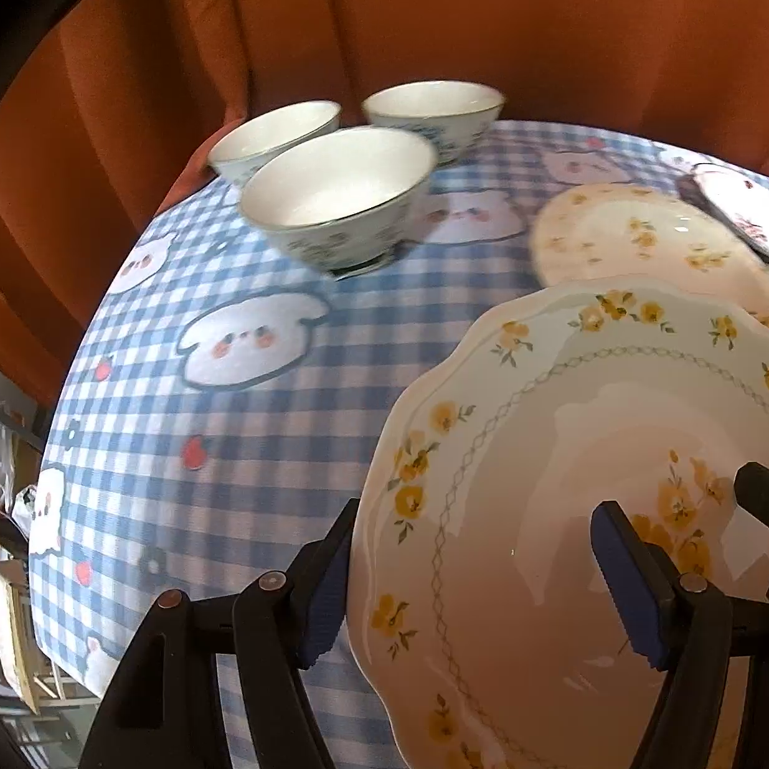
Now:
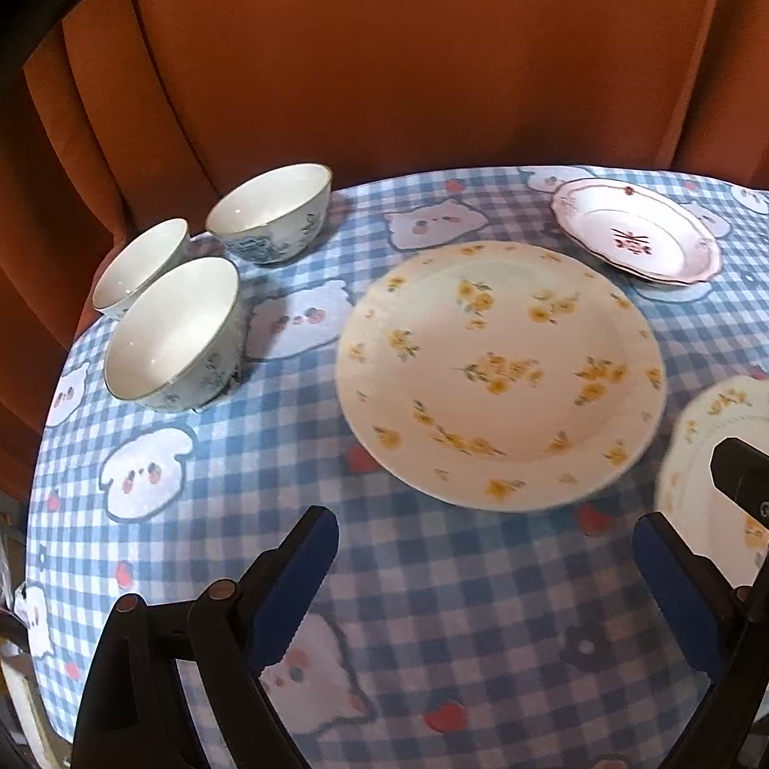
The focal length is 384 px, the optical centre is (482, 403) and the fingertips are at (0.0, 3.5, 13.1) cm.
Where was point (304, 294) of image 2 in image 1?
[464, 196]
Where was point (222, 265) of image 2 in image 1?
[409, 134]
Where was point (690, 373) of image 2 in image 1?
out of view
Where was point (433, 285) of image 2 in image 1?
[610, 211]
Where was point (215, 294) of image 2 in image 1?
[404, 155]
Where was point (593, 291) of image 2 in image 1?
[740, 253]
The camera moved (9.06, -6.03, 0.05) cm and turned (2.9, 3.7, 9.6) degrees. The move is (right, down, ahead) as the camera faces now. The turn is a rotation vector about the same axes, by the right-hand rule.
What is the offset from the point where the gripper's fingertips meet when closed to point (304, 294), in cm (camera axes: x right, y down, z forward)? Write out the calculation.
Match in image 1: (464, 196)
Lens distortion: too large to triangulate
Depth: about 29.8 cm
Right of the camera: about -15.4 cm
Down from the camera: about -9.5 cm
Offset = (right, down, depth) - fingertips = (-15.4, -9.5, 29.8) - (0.0, 3.5, 13.1) = (-15.4, -13.0, 16.7) cm
If I closed now, would that point be between the fingertips? no
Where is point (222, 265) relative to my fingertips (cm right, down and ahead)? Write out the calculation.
Match in image 1: (409, 134)
Lens distortion: too large to triangulate
Depth: about 21.7 cm
Right of the camera: about -18.8 cm
Down from the camera: about -10.0 cm
Offset = (right, down, depth) - fingertips = (-18.8, -10.0, 21.7) - (0.0, 3.5, 13.1) = (-18.8, -13.5, 8.6) cm
If I closed now, would that point be between the fingertips? no
